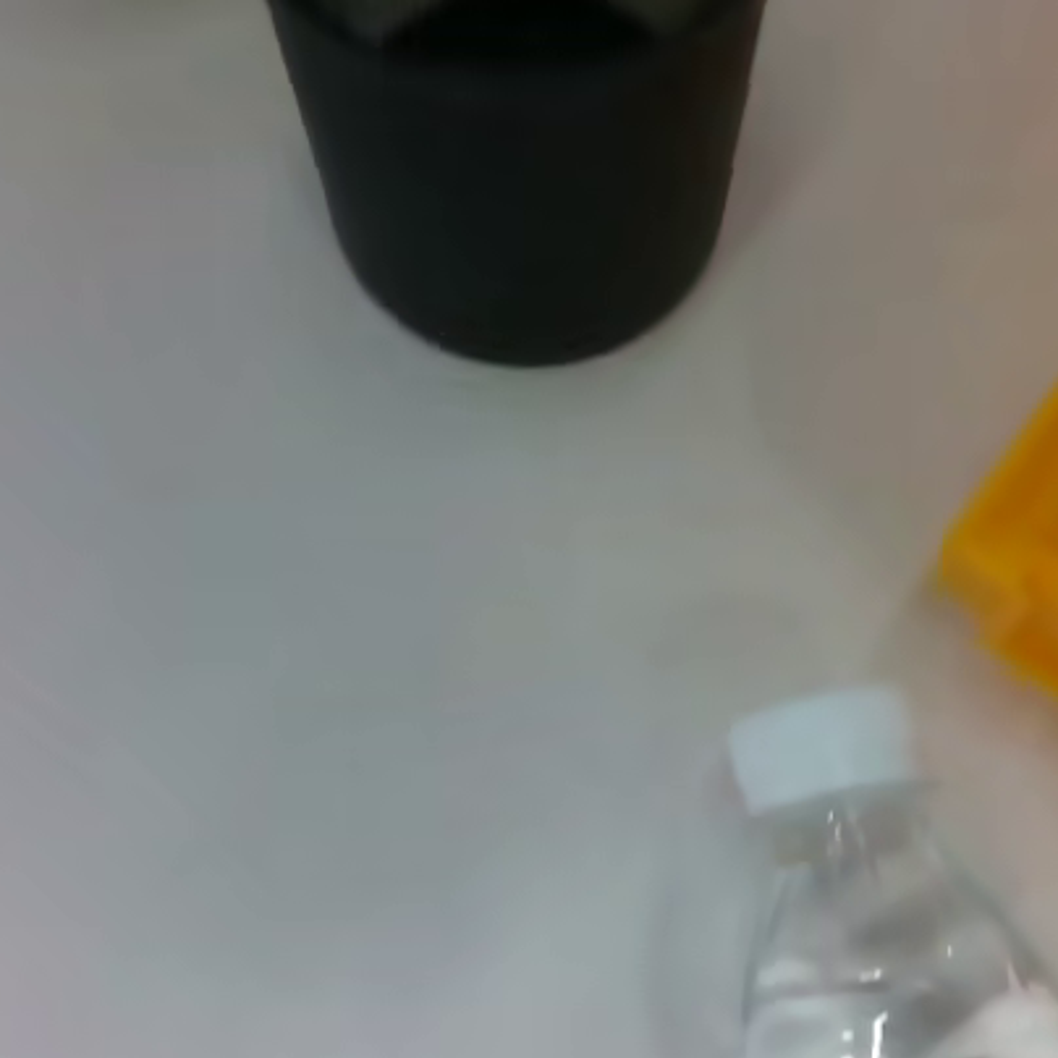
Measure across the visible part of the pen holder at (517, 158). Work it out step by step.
Actual span ≈ 7.0 cm
Edges: (323, 183), (729, 183)
Span in pixels = 729 − 323 = 406 px
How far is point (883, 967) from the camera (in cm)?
26.1
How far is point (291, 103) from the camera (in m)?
0.325
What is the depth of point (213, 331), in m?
0.313
